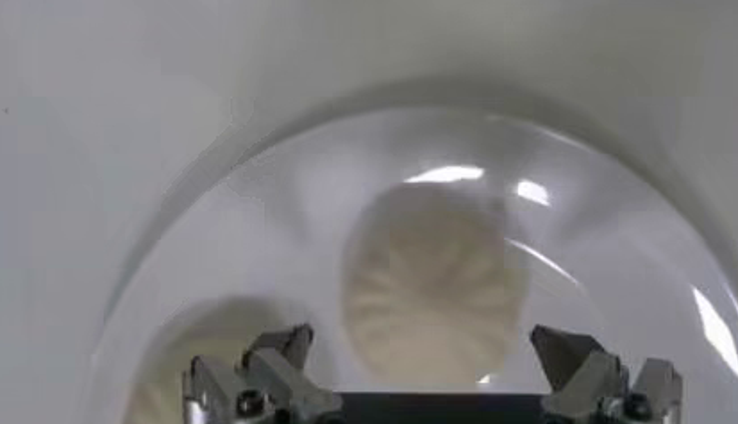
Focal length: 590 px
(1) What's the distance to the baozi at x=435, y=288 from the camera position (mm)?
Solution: About 287mm.
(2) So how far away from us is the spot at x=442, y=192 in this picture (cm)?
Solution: 28.1cm or so.
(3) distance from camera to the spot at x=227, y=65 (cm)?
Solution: The camera is 29.4cm from the spot at x=227, y=65.
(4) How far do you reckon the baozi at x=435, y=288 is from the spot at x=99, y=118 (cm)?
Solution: approx 18.6cm
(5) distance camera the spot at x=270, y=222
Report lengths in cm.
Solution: Roughly 27.5cm from the viewpoint.
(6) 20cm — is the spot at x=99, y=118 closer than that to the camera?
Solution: No
